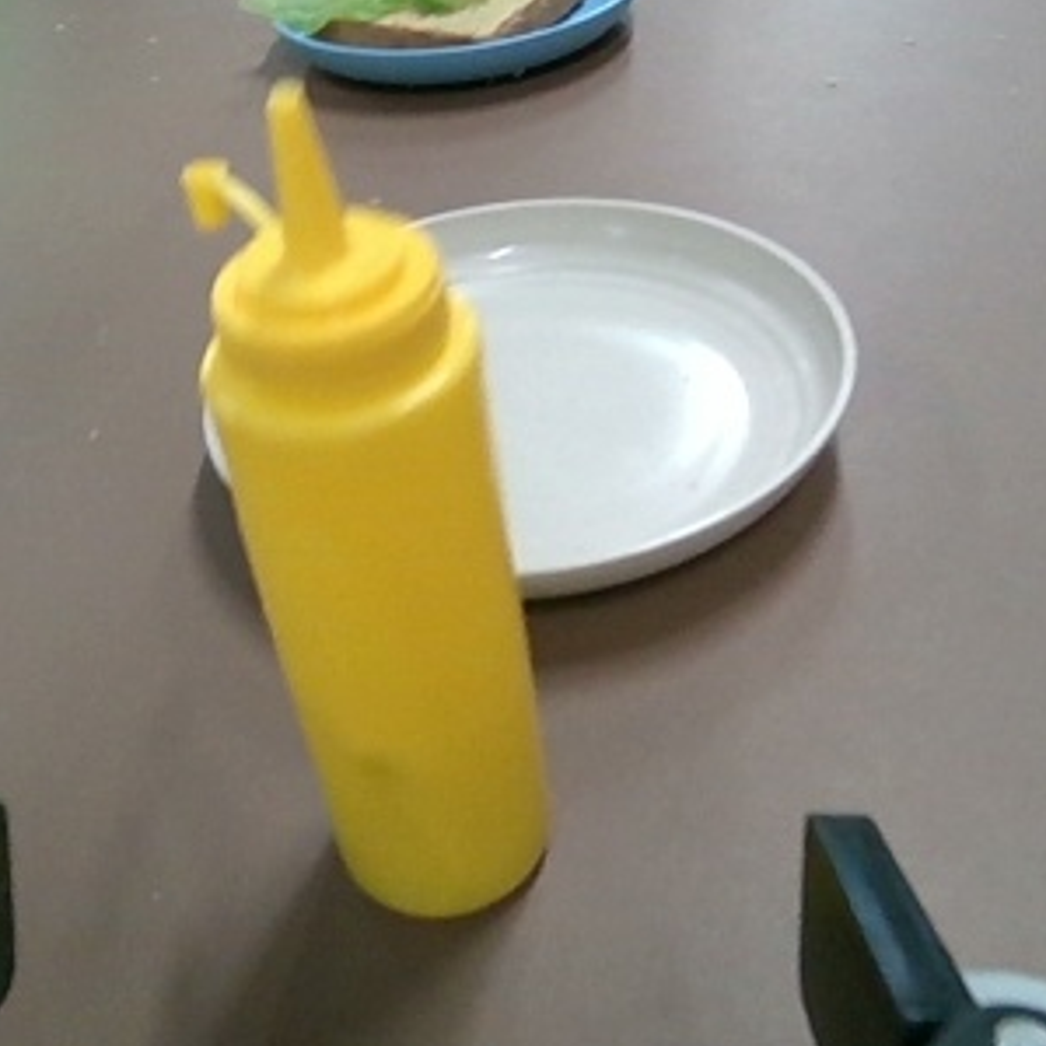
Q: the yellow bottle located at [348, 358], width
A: 4.5 centimetres
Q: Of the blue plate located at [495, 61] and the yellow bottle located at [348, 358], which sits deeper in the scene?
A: the blue plate
